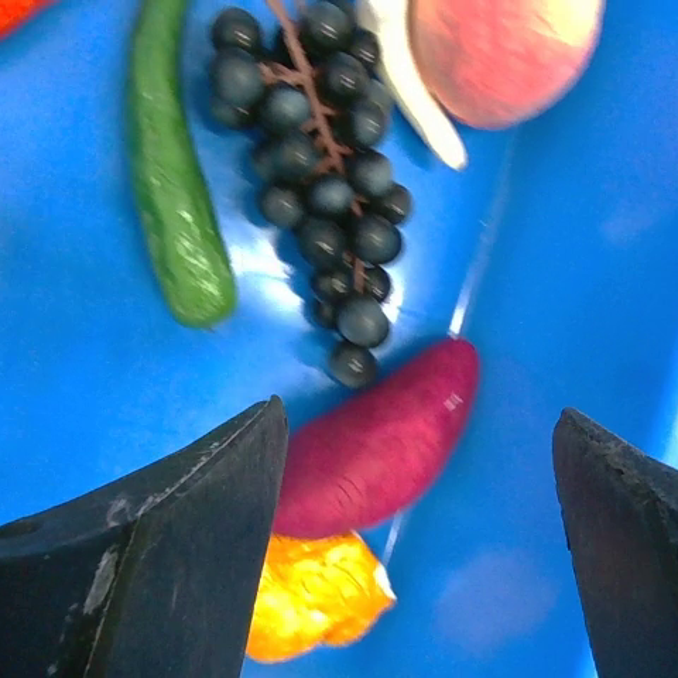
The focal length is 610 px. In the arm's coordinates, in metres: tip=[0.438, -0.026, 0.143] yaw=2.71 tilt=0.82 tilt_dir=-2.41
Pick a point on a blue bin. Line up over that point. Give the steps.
Blue bin: pixel (24, 377)
Spot straight below the gripper: (309, 353)
Gap right in the image ≈ -0.107 m
Gap up in the image ≈ -0.003 m
Image right, in the arm's axes = (cos(yaw), sin(yaw)) = (cos(2.71), sin(2.71)) = (-0.908, 0.418)
Image up, in the arm's axes = (-sin(yaw), cos(yaw)) = (-0.418, -0.908)
Move = gap right · image right + gap up · image up = -0.107 · (-0.908, 0.418) + (-0.003) · (-0.418, -0.908) = (0.098, -0.042) m
Goal = tip + move = (0.438, -0.026) + (0.098, -0.042) = (0.536, -0.068) m
Distance to move = √(0.098² + (-0.042)²) = 0.107 m
Lined up before moving (within 0.02 m)? 0.107 ≥ 0.02, so no
